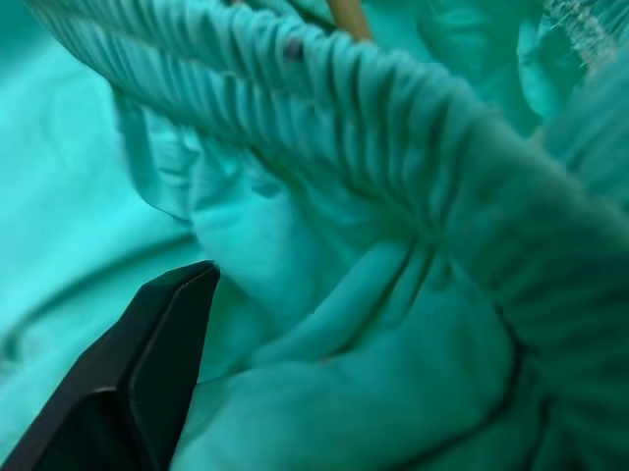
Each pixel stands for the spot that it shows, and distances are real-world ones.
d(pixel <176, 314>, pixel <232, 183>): 0.032 metres
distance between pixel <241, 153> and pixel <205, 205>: 0.015 metres
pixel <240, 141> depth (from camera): 0.085 metres
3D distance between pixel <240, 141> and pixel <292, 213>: 0.020 metres
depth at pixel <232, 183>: 0.089 metres
